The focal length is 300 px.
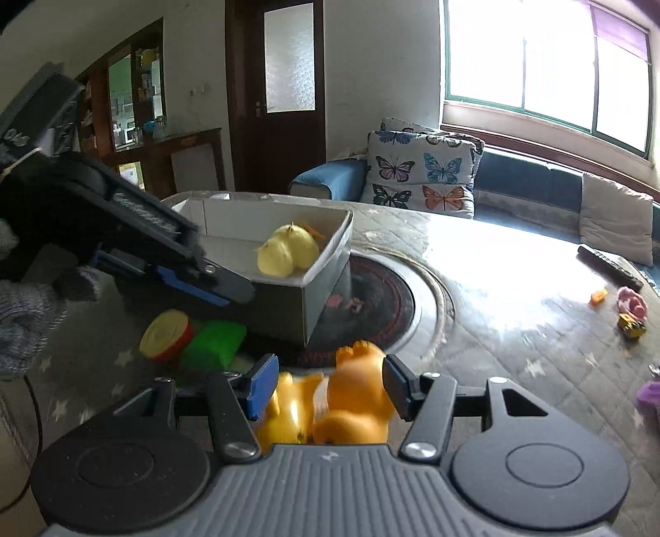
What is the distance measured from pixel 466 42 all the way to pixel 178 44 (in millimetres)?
2514

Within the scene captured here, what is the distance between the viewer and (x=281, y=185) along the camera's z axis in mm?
2509

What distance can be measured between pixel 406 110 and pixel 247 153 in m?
1.380

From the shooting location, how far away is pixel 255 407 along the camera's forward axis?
0.092 meters

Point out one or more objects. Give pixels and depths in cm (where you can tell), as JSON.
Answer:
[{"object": "round toy", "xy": [166, 337], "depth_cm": 24.9}, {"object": "green block", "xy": [212, 340], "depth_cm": 25.2}, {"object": "box", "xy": [325, 284]}, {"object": "yellow duck", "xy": [286, 250], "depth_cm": 35.7}]

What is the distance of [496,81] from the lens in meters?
1.812

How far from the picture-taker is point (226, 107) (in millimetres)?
2117

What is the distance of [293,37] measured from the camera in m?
1.887

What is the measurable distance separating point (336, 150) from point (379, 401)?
6.828 feet

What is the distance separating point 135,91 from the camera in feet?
7.889

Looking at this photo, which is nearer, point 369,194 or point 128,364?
point 128,364

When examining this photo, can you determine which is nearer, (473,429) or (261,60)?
(473,429)

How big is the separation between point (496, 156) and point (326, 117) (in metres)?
1.152

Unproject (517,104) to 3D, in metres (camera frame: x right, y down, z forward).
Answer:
(1.540, -1.490, 1.829)

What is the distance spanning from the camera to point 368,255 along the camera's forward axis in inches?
17.92

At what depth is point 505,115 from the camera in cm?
183.1

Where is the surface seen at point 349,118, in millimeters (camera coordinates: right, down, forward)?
(134, -1126, 1847)

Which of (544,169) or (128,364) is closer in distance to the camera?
(128,364)
